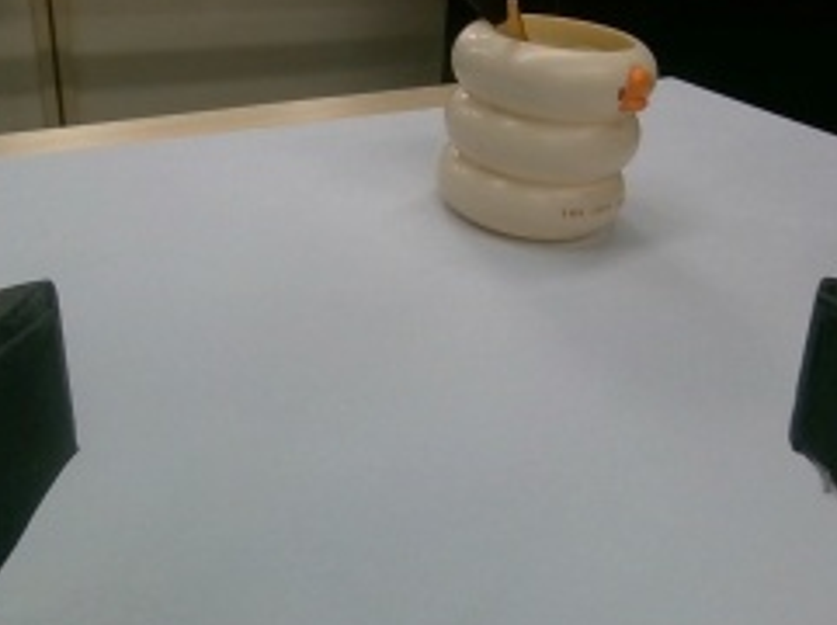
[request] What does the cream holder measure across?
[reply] I'd say 9.6 cm.
